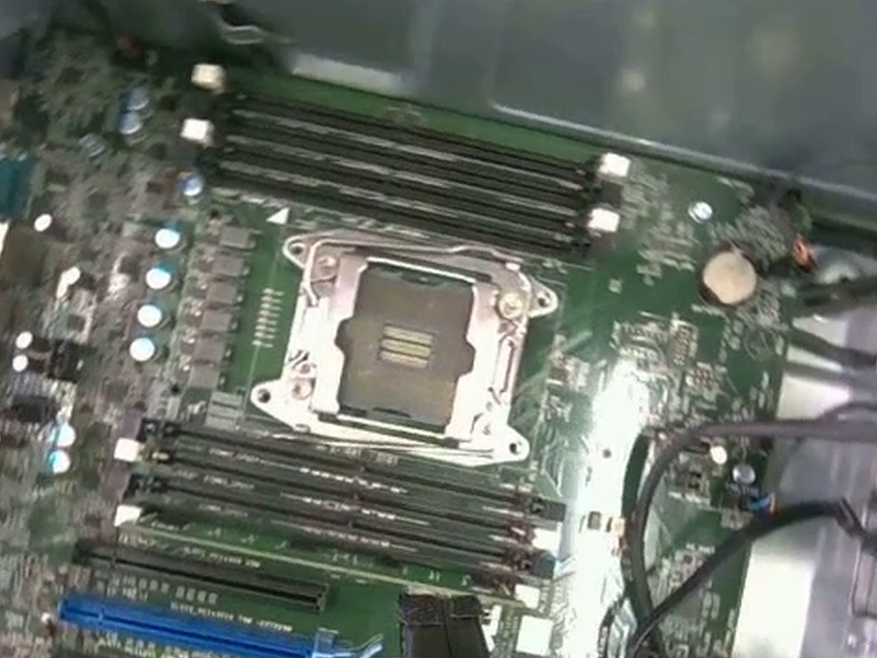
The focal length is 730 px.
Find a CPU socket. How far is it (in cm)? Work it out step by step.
Position in the image: (407, 331)
Edge pixels: (295, 323), (518, 365)
Size in pixels = √((518 − 295)² + (365 − 323)²) = 227 px
Real size ≈ 8.3 cm
Depth = focal length × real size ÷ size in pixels = 730 × 8.3 ÷ 227 = 26.7 cm
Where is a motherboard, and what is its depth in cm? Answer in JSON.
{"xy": [337, 350], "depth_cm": 26.4}
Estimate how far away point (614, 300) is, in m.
0.277
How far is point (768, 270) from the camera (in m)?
0.278
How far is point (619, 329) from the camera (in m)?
0.276
